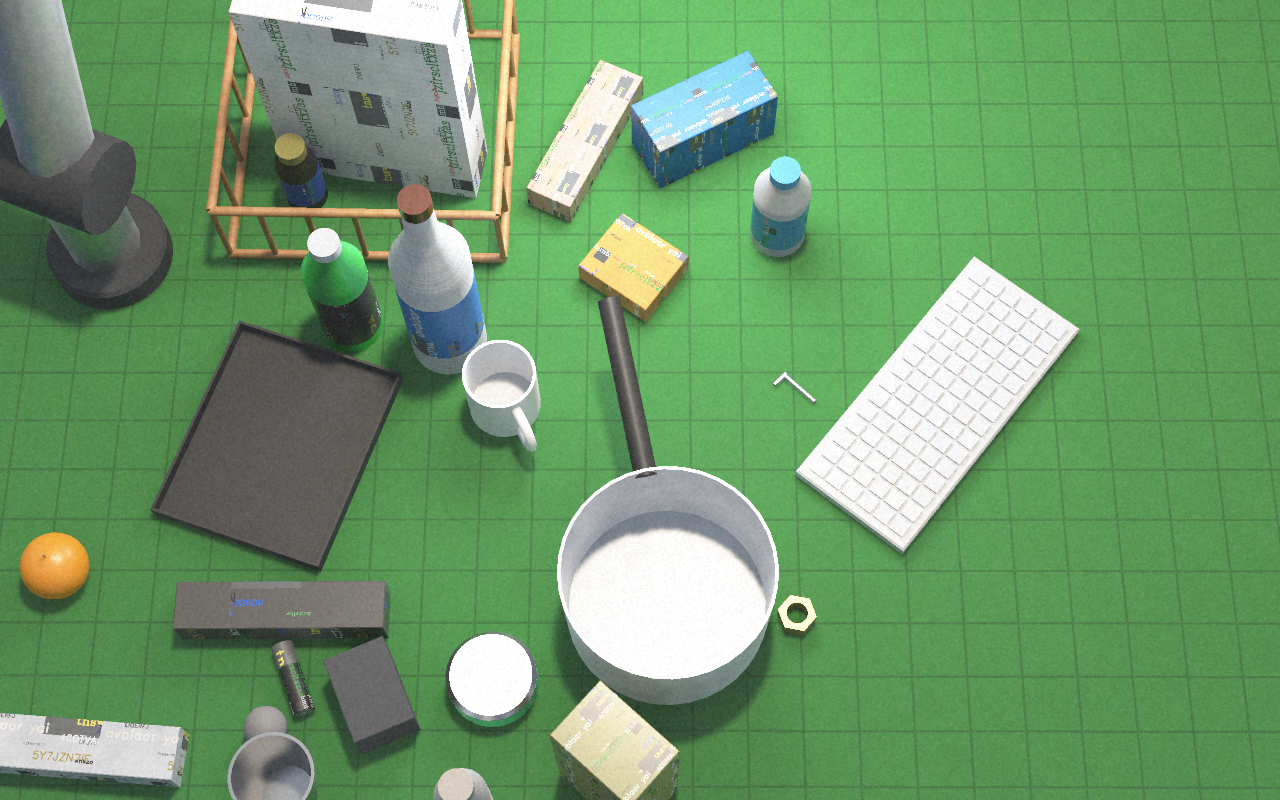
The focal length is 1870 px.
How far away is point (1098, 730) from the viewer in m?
1.743

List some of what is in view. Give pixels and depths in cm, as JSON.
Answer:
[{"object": "bottle", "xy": [299, 173], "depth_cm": 188.2}, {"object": "box", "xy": [585, 141], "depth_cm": 194.2}]

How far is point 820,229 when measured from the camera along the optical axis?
194.1cm

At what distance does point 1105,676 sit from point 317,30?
948mm

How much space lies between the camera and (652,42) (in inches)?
79.84

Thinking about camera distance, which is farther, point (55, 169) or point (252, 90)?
point (252, 90)

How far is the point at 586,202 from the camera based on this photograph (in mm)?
1955

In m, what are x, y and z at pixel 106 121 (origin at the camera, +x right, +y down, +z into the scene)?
(-0.570, -0.298, 1.997)

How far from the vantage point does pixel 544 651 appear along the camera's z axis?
1776mm

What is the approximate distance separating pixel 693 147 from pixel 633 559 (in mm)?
432

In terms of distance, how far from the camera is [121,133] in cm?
199.1

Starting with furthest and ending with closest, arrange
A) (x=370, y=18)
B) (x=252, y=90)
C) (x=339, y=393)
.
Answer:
(x=252, y=90)
(x=339, y=393)
(x=370, y=18)

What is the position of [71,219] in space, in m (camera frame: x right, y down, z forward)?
(-0.528, -0.168, 1.737)

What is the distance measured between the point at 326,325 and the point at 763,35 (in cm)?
57.9

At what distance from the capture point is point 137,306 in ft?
6.282

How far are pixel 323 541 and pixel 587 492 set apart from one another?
0.261m

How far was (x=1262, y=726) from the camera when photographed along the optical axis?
68.62 inches

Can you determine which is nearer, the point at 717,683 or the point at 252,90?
the point at 717,683
